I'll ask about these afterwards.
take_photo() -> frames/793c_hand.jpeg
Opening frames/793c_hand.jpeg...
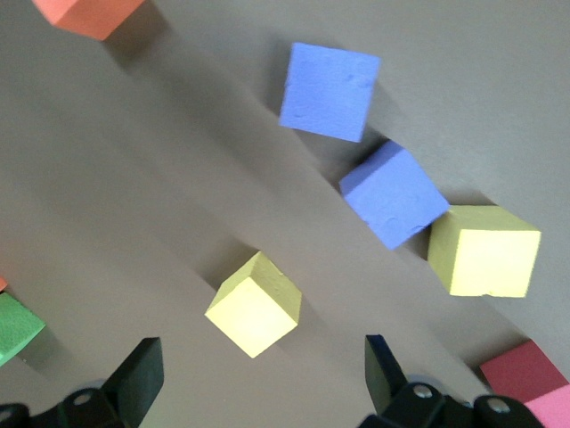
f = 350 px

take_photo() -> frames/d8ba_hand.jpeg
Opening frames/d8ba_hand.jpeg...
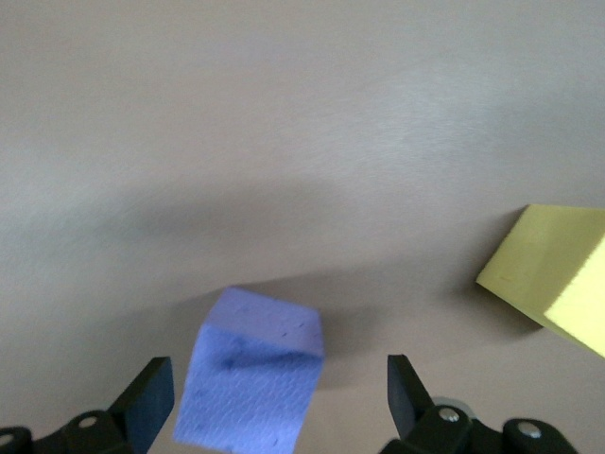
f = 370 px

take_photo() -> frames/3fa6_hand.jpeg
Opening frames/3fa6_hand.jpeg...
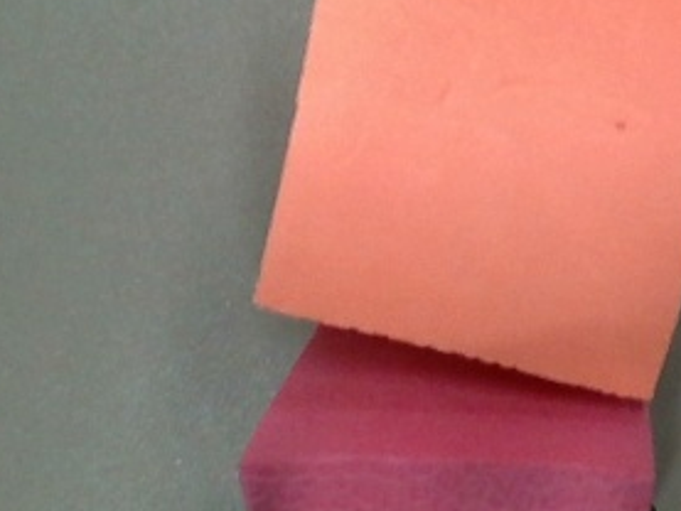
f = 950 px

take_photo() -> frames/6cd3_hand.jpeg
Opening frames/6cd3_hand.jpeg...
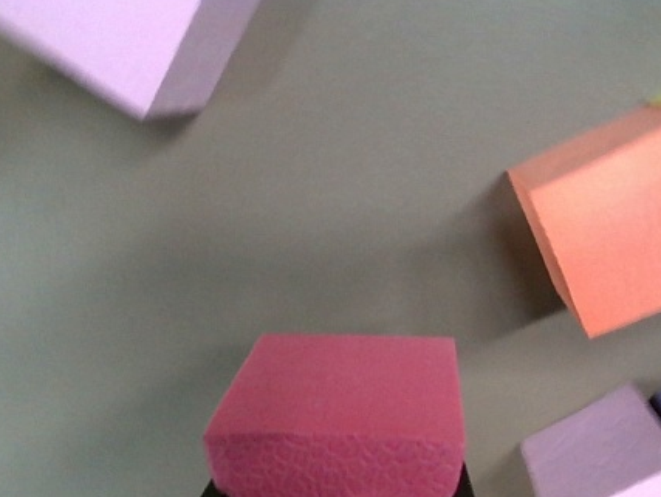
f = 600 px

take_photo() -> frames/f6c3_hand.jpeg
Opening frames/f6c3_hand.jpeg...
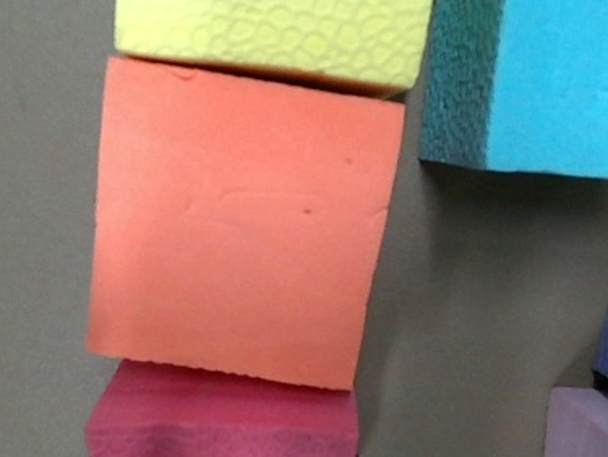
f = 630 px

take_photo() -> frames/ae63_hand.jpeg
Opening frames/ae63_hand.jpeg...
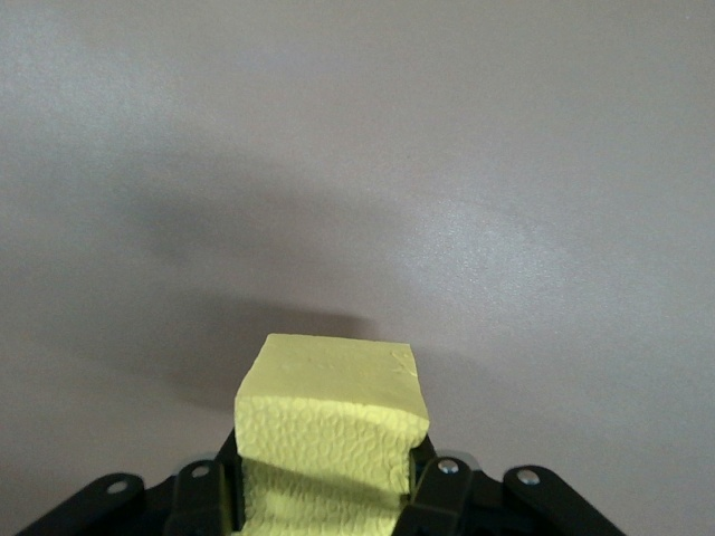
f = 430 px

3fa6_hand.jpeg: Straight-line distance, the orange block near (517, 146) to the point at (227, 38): 8.0 cm.
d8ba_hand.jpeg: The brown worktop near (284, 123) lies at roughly 21.4 cm from the camera.
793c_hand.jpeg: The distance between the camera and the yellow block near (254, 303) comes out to 30.4 cm.
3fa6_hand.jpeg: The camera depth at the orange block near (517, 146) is 12.5 cm.
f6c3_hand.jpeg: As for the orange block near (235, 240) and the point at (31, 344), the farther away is the point at (31, 344).
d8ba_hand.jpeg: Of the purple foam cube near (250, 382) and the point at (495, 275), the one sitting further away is the point at (495, 275).
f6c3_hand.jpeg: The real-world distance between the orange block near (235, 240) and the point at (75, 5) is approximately 10.0 cm.
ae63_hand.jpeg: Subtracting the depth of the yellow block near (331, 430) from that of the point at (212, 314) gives 10.5 cm.
